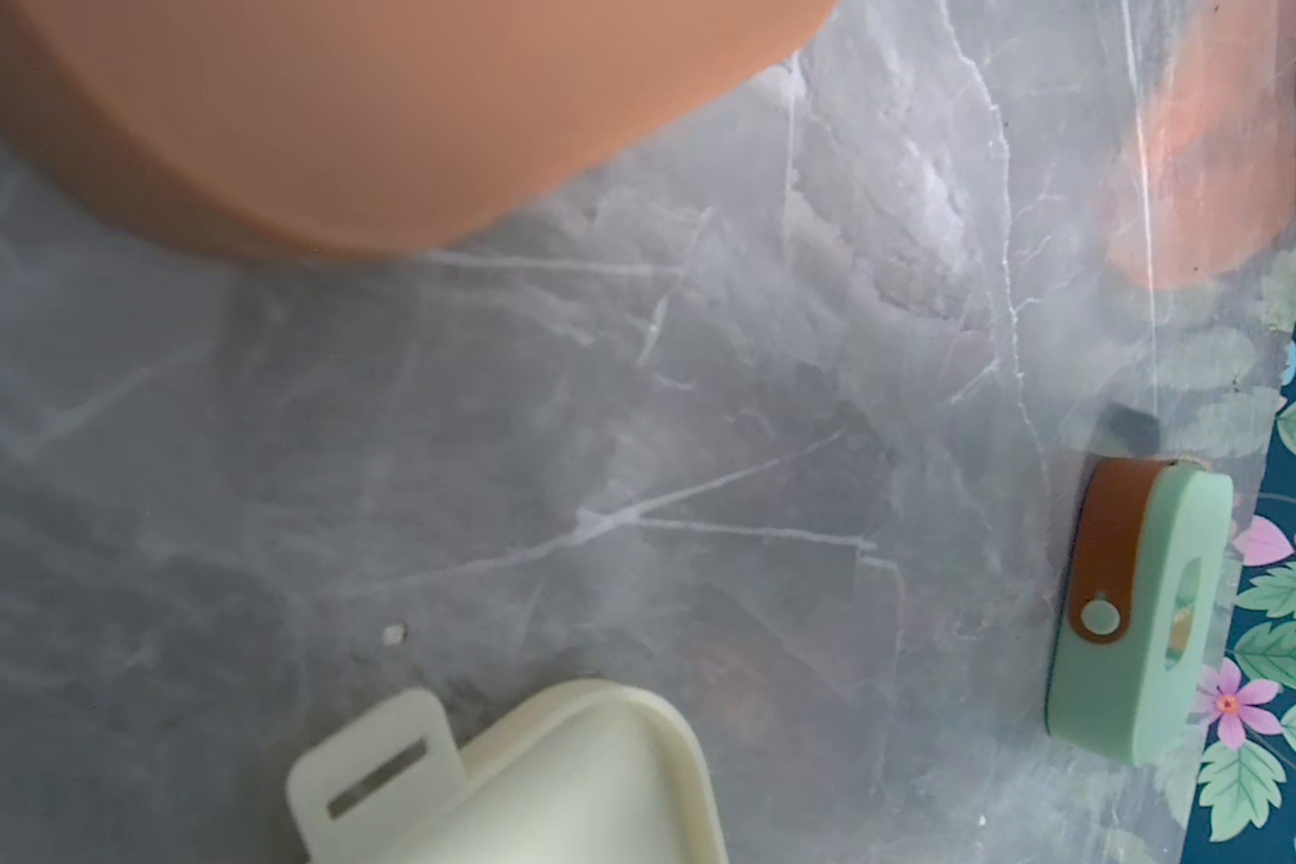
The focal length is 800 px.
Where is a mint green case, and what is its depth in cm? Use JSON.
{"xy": [1119, 700], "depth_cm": 28.6}
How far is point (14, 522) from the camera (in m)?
0.074
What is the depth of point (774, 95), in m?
0.138
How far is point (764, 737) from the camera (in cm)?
16.9
